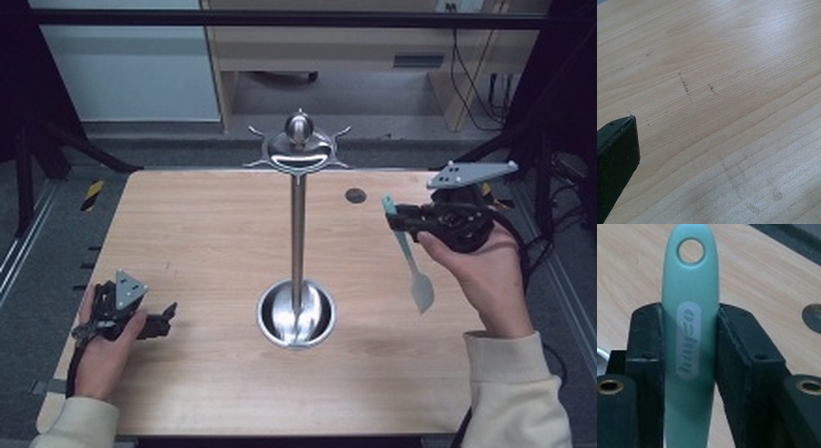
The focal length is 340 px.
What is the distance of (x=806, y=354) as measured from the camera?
16.82 inches

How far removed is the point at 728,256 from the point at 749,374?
445 mm

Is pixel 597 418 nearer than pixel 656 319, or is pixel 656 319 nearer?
pixel 597 418

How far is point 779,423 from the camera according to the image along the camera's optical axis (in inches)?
3.06

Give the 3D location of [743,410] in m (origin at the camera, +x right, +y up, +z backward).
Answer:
(0.007, -0.017, -0.082)

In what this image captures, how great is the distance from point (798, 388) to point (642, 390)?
3.3 cm

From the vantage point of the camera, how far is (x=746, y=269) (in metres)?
0.49

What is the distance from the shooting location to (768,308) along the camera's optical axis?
1.506 ft

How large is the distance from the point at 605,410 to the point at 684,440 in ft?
0.22

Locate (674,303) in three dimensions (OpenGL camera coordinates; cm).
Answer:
(-1.0, 0.9, -9.8)

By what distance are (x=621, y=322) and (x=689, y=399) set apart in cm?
31.8

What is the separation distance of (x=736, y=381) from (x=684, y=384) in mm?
29

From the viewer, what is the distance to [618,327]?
40.8 centimetres

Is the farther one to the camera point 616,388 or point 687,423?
point 687,423

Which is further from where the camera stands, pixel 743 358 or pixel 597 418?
pixel 743 358

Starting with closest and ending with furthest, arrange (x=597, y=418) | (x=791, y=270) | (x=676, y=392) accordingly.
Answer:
(x=597, y=418) < (x=676, y=392) < (x=791, y=270)

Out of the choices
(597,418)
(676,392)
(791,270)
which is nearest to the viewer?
(597,418)

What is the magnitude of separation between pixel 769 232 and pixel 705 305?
5.169ft

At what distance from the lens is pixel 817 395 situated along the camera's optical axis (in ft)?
0.23

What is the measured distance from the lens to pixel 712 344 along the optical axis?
107 millimetres

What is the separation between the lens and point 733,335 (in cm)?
9.0

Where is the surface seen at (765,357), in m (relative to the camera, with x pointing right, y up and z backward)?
(0.012, -0.005, -0.079)

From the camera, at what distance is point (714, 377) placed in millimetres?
115
